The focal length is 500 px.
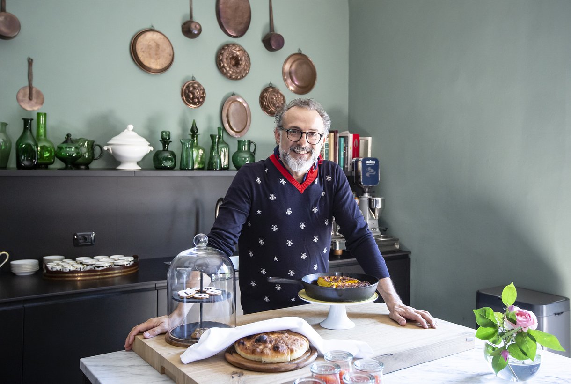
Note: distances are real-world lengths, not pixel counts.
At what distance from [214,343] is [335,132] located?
262cm

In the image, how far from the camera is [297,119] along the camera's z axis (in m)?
1.92

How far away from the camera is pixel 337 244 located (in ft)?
10.9

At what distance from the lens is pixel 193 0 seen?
330 cm

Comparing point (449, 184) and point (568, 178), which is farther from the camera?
point (449, 184)

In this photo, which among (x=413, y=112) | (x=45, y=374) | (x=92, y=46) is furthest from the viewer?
(x=413, y=112)

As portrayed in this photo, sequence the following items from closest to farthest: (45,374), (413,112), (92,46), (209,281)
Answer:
1. (209,281)
2. (45,374)
3. (92,46)
4. (413,112)

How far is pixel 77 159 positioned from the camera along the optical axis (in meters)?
2.75

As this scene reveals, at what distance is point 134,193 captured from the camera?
3055 mm

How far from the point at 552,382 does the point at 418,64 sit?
2586mm

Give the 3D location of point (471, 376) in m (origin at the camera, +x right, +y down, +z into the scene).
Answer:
(0.49, 0.49, 1.31)

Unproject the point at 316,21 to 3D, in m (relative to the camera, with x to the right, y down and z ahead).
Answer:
(0.24, -1.34, 3.89)

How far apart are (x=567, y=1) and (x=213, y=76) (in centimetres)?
214

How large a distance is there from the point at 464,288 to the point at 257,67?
209cm

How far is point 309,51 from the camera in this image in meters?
3.87

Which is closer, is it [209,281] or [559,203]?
[209,281]

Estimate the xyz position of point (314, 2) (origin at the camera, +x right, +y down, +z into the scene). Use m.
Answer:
(0.23, -1.48, 3.88)

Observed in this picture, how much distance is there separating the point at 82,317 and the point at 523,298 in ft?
7.26

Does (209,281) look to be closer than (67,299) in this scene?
Yes

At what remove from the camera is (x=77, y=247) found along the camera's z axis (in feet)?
9.46

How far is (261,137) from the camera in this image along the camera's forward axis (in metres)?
3.64

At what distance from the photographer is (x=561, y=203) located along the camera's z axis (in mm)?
2611

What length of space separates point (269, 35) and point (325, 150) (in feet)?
3.02
